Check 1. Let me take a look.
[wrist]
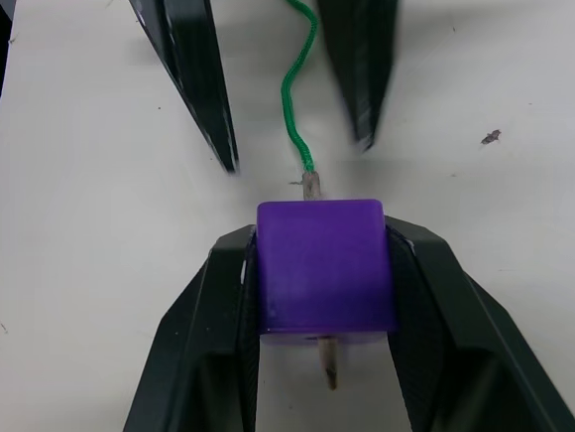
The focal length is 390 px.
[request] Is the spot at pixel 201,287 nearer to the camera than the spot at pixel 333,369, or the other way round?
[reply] the spot at pixel 201,287
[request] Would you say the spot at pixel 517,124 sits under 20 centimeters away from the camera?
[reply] yes
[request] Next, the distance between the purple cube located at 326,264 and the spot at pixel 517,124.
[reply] 8.9 centimeters
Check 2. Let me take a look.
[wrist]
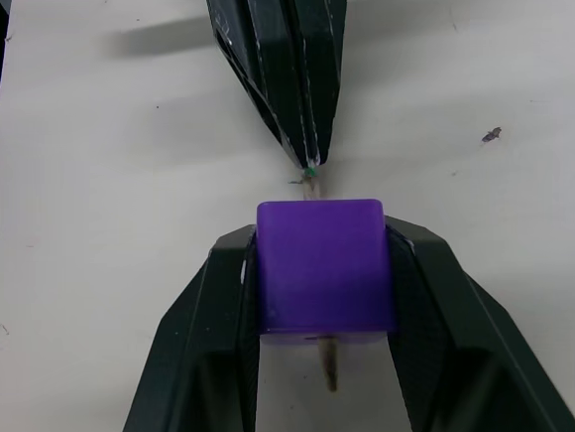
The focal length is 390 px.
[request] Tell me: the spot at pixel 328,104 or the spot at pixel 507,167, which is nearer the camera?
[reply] the spot at pixel 328,104
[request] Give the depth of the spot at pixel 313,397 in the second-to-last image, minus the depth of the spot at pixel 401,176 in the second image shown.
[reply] -2.8 centimeters
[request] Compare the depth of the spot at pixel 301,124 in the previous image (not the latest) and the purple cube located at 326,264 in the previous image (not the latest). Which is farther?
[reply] the spot at pixel 301,124 in the previous image (not the latest)
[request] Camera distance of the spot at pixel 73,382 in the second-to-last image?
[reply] 10.0 centimeters
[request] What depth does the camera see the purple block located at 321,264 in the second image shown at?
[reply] 8.0 centimeters
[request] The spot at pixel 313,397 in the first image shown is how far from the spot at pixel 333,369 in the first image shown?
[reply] 0.8 centimeters
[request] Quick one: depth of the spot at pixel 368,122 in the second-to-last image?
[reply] 8.0 centimeters
